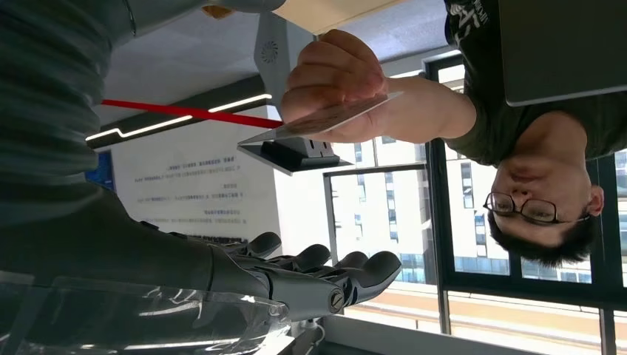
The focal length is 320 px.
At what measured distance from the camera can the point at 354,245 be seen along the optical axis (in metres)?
3.631

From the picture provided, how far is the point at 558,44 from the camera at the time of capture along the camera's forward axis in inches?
7.17

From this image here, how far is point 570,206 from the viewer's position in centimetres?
60.7

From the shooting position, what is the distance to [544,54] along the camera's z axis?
0.606 feet

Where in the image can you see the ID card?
[325, 119]

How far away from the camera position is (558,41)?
182 millimetres

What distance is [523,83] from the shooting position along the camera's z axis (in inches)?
7.45
